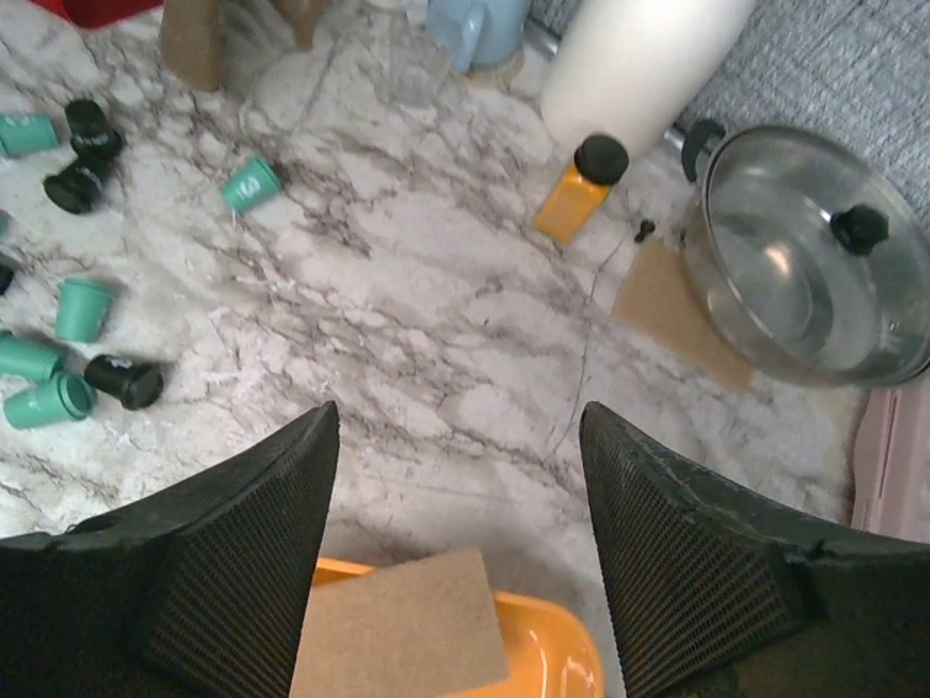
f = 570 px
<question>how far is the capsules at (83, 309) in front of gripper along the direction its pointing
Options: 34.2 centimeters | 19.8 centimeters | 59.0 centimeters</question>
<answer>19.8 centimeters</answer>
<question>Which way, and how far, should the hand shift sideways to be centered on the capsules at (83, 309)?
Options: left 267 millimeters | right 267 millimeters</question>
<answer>left 267 millimeters</answer>
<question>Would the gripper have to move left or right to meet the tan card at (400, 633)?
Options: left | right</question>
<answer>left</answer>
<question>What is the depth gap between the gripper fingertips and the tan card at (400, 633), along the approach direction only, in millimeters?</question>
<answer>11 millimeters</answer>
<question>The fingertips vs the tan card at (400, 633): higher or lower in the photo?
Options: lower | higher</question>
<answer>higher</answer>
